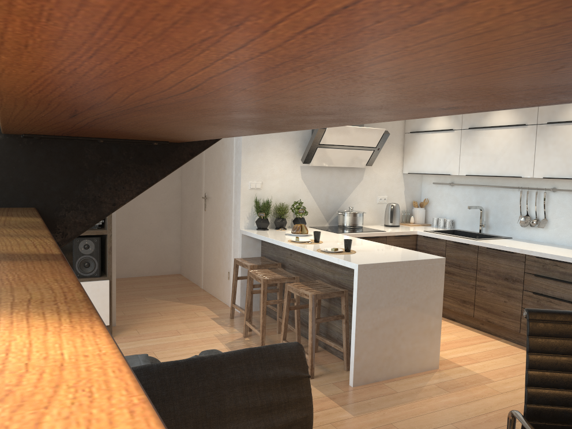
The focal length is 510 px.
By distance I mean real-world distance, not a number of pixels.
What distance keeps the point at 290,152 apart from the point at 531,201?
7.90ft

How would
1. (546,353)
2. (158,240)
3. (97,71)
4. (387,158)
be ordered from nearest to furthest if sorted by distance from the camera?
(97,71) → (546,353) → (387,158) → (158,240)

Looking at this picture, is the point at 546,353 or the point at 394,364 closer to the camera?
the point at 546,353

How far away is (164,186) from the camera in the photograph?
22.1 ft

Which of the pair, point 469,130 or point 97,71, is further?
point 469,130

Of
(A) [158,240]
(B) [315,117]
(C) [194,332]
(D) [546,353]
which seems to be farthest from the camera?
(A) [158,240]

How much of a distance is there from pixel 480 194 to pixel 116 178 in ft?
16.8

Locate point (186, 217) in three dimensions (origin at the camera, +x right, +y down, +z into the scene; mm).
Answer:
(-1297, 41, 6668)

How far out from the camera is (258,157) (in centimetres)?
516

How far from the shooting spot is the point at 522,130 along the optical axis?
4.65m

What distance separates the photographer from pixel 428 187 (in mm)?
6140

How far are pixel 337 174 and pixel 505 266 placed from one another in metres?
1.99

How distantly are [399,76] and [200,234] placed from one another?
19.8 feet

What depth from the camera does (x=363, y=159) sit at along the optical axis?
221 inches

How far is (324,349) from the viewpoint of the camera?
419cm

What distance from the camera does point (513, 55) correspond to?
19cm

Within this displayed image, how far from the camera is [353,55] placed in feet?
0.63

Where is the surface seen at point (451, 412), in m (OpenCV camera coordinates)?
(1.03, 1.22, 3.16)

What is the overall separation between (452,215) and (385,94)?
5820mm

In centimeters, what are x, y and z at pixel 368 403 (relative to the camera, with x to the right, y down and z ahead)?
(53, 120, 325)

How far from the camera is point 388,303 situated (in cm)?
356

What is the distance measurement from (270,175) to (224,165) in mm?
568

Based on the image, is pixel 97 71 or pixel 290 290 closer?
pixel 97 71
